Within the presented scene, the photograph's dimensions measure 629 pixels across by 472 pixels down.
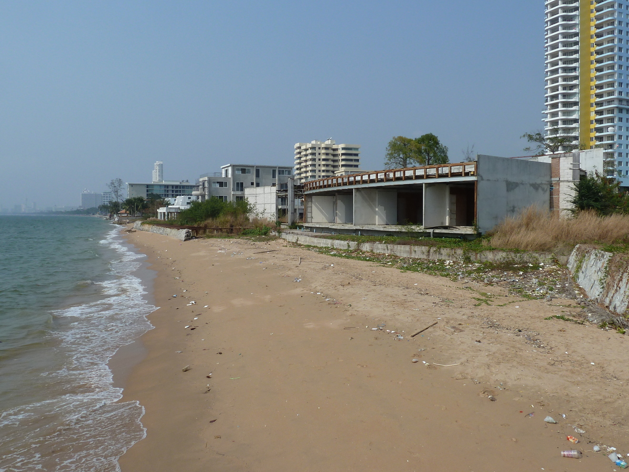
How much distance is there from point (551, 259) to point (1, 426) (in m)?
14.0

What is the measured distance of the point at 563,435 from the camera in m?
4.39

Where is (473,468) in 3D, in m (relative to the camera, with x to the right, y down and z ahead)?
(1.51, 2.22, 4.01)

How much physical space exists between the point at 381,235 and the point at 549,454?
19056mm

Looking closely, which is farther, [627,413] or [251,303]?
[251,303]

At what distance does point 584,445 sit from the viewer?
420 cm

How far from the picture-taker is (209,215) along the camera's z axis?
138 feet

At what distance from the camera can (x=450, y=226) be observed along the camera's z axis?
69.1 ft

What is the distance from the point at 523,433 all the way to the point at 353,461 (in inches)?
72.8

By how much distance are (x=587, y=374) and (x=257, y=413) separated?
450 centimetres

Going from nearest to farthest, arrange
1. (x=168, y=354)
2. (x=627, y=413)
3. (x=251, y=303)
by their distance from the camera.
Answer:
(x=627, y=413) < (x=168, y=354) < (x=251, y=303)

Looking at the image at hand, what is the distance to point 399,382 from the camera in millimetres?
5877

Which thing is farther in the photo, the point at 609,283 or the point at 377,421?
the point at 609,283

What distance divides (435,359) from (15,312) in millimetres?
12384

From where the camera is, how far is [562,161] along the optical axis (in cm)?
2183

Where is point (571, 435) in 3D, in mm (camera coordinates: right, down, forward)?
(2668, 2077, 4376)

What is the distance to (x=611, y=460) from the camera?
3957 mm

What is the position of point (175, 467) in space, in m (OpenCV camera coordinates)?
(-1.50, 2.49, 4.51)

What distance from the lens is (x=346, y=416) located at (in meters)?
5.14

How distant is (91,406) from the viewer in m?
6.22

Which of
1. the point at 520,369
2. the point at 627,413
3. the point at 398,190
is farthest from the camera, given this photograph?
the point at 398,190

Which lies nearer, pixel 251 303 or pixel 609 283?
pixel 609 283

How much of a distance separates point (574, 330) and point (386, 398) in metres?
4.20
